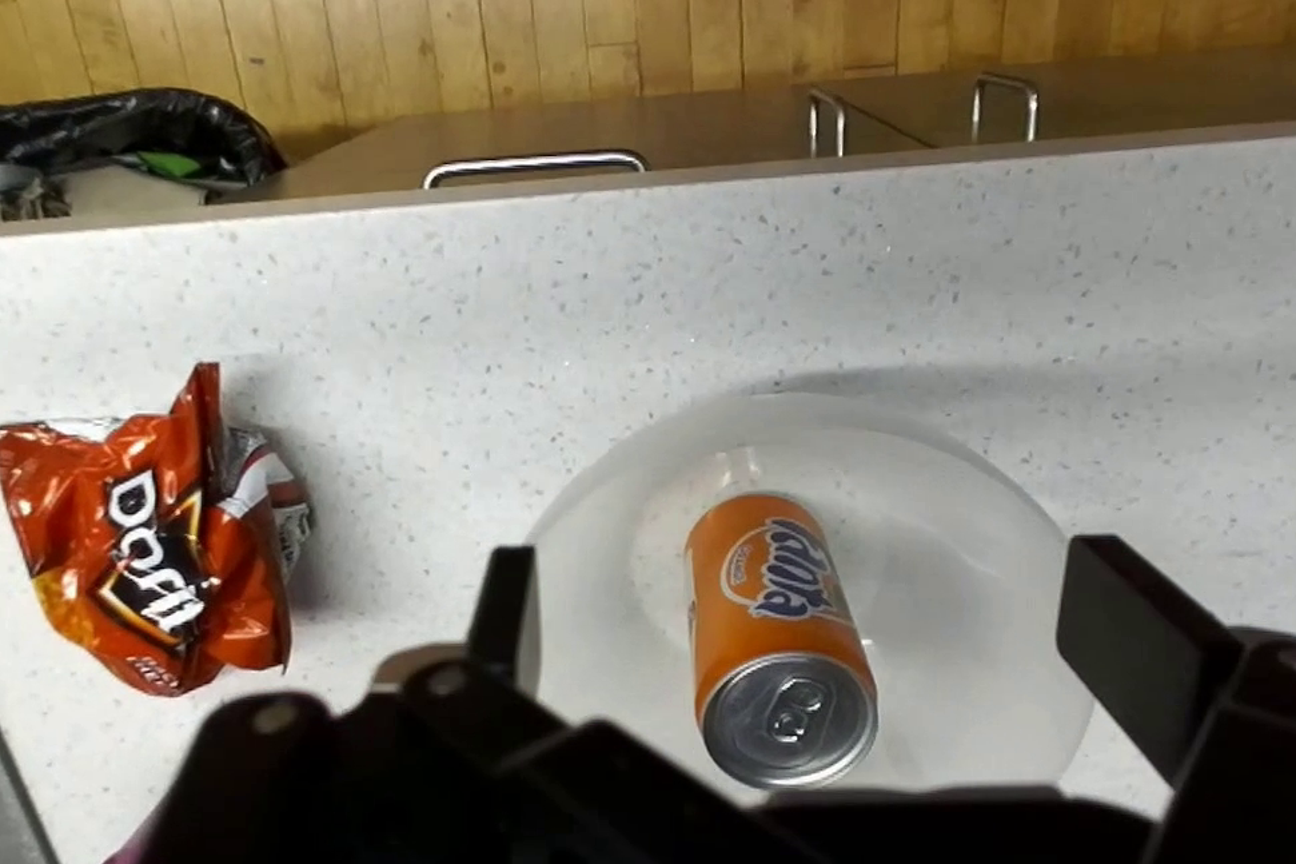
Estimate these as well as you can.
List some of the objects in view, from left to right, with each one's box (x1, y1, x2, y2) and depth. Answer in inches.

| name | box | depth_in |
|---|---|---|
| translucent plastic bowl | [522, 394, 1092, 803] | 15.2 |
| orange soda can | [685, 493, 877, 788] | 11.6 |

